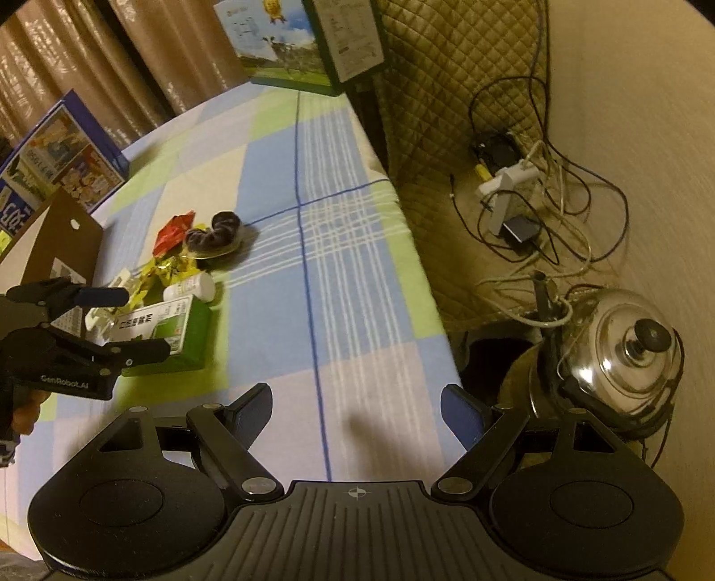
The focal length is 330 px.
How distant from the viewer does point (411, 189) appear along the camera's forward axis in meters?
0.722

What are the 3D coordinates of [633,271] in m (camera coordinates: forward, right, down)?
(0.475, 0.530, -0.069)

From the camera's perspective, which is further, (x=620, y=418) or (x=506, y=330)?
(x=506, y=330)

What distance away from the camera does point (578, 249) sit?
55.7 cm

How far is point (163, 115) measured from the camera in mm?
1253

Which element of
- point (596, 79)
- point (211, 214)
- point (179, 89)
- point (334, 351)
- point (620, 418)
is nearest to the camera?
point (334, 351)

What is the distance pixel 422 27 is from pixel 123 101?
1474 mm

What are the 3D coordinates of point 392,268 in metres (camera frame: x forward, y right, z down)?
(0.260, 0.028, -0.031)

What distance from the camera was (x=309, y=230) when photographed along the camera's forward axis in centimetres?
30.2

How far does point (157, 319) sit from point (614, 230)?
75.5cm

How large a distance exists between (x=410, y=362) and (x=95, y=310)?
349 millimetres

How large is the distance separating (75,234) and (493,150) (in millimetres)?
822

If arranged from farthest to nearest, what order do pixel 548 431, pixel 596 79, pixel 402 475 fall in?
pixel 596 79
pixel 402 475
pixel 548 431

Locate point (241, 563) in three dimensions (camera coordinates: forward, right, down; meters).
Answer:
(0.037, -0.017, 0.038)

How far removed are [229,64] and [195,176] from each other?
4.016ft

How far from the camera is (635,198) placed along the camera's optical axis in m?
0.419

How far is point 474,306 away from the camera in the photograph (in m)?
0.567

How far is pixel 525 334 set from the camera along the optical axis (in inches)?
23.38

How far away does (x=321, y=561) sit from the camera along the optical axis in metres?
0.039

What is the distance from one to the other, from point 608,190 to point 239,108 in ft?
2.339

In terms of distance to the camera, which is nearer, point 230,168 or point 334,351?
point 334,351

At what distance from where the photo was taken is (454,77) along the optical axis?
547 millimetres

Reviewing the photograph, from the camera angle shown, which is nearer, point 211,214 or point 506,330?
point 211,214
